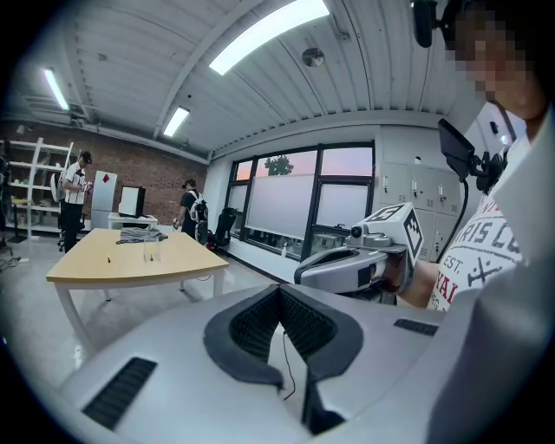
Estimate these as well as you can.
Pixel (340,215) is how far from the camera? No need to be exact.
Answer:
about 206 cm
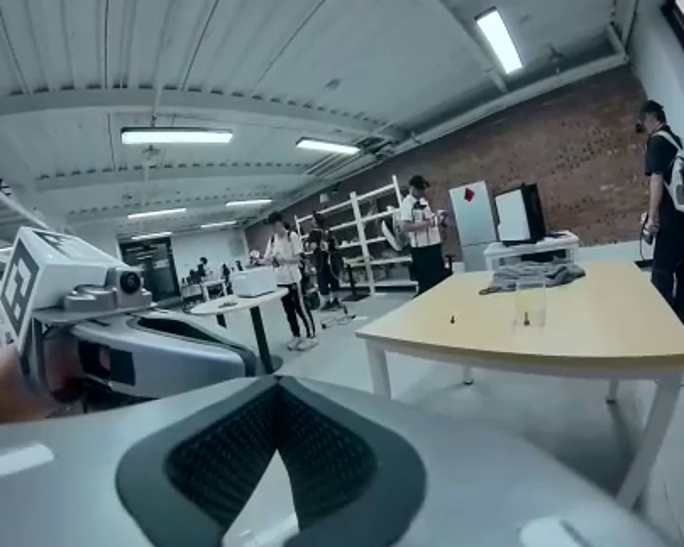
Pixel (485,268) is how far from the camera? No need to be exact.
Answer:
about 365 cm
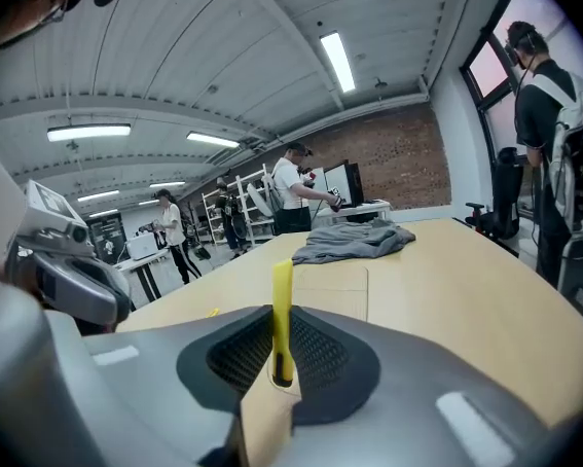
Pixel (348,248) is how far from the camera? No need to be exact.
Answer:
about 51 cm
